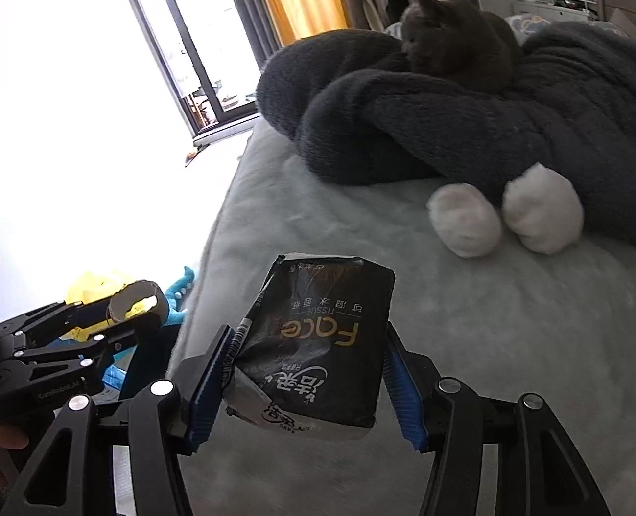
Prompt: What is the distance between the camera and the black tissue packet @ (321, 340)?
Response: Approx. 10.2cm.

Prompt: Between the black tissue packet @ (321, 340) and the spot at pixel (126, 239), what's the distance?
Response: Approx. 146.3cm.

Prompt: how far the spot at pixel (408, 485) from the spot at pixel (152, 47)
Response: Approx. 250.3cm.

